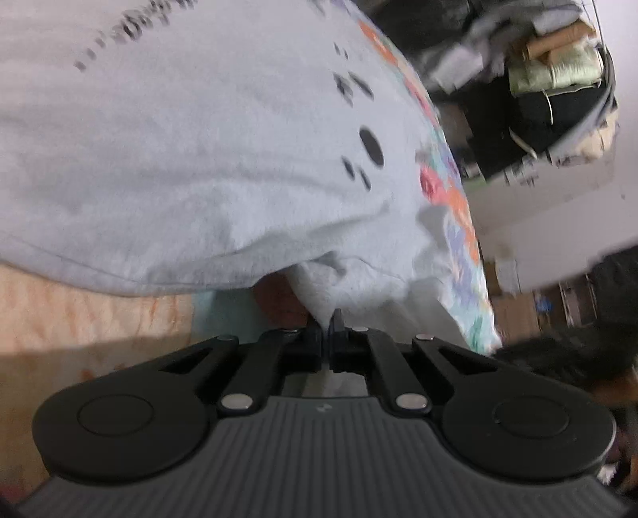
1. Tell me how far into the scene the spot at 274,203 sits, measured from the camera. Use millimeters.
~161 mm
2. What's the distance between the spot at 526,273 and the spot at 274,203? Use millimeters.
~3035 mm
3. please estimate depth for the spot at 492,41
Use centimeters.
~93.4 cm
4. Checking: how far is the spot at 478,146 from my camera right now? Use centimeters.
~151.9 cm
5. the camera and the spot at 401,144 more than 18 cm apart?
yes
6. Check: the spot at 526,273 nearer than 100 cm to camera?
no
